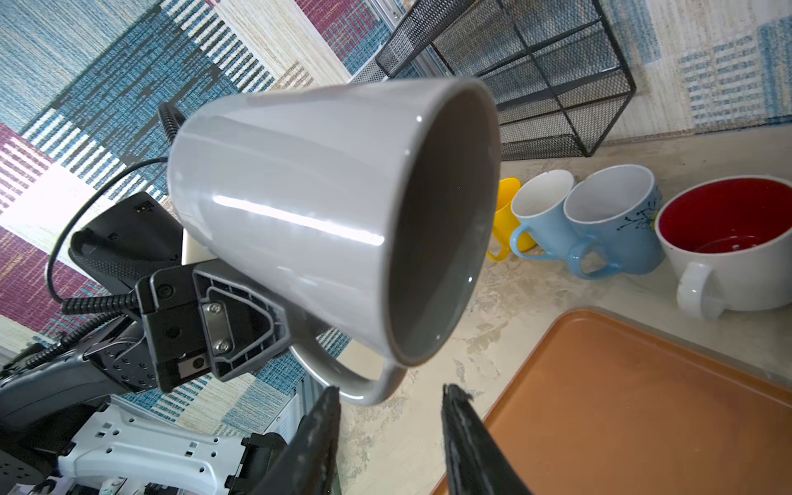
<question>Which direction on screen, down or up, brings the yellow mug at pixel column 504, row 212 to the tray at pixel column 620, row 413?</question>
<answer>down</answer>
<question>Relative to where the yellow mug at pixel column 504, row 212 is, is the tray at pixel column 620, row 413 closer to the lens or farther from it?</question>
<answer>closer</answer>
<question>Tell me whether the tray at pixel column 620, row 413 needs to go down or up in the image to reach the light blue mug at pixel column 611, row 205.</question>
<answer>up</answer>
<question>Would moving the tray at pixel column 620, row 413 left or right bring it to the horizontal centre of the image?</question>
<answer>left</answer>
